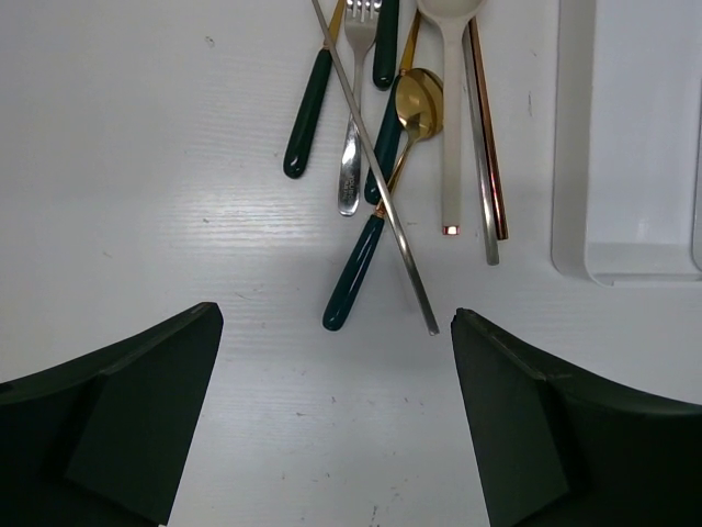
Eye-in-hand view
Query: aligned with the teal handle seen at (x=352, y=277) within 0.05 metres? Reply YES or NO.
Result: NO.
Query: Side of the silver chopstick seen at (x=403, y=244) with respect to the end effector: left or right?
Result: Right.
Query: Please report the left/right offset of the gold spoon seen at (x=420, y=96) from the gripper. Give it in metres.
Result: Right by 0.049 metres.
Query: If I wanted my jaws lined up with the white spoon seen at (x=452, y=15), how far would I slide sideways in metres?
Result: Right by 0.066 metres.
